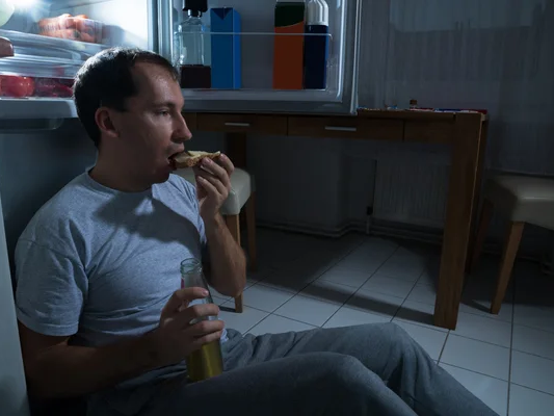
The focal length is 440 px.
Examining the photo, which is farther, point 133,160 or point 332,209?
point 332,209

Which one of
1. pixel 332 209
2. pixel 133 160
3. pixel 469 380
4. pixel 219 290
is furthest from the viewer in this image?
pixel 332 209

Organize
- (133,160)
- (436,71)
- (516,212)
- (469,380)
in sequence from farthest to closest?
(436,71), (516,212), (469,380), (133,160)

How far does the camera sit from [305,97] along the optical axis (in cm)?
139

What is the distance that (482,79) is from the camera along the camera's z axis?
203 cm

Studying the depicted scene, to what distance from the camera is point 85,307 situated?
66cm

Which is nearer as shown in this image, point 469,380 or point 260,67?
point 469,380

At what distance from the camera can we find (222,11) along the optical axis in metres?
1.47

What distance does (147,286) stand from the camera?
683 millimetres

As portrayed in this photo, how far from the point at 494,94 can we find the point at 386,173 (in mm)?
647

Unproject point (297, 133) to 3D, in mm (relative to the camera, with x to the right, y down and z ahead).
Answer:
(77, -274, 1612)

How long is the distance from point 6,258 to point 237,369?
0.34 metres

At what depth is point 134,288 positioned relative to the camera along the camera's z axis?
671 millimetres

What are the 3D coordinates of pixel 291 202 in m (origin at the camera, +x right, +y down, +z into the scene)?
(0.09, -0.03, 2.65)

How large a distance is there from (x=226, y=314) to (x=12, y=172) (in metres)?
1.05

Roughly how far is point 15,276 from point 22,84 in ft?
1.33

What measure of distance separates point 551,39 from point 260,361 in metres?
1.92

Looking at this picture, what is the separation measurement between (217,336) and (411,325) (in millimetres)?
1109

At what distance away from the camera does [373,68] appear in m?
2.23

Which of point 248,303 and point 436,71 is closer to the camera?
point 248,303

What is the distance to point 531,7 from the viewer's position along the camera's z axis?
1.90 m

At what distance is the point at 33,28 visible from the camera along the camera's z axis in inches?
44.9

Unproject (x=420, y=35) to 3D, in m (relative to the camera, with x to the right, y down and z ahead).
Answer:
(0.70, -0.84, 2.13)
